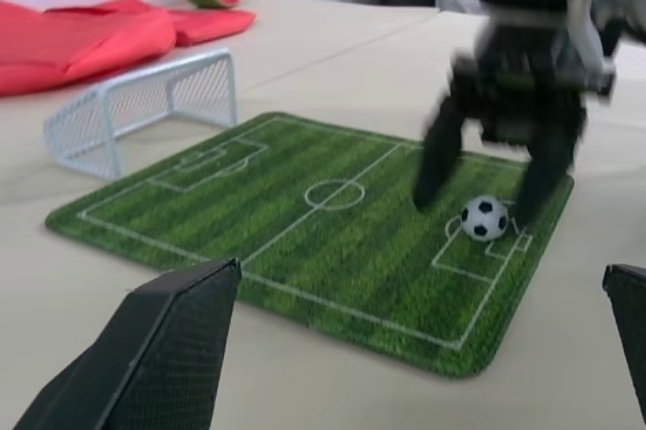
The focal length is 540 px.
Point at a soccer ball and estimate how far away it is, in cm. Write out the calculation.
Location: (484, 219)
Edge pixels: (484, 195), (484, 241)
Size in the image = 241 − 195 = 46 px
True size ≈ 2.3 cm
Depth = focal length × true size ÷ size in the image = 540 × 2.3 ÷ 46 = 27.0 cm
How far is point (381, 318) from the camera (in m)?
0.21
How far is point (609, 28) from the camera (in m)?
0.28
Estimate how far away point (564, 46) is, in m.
0.24
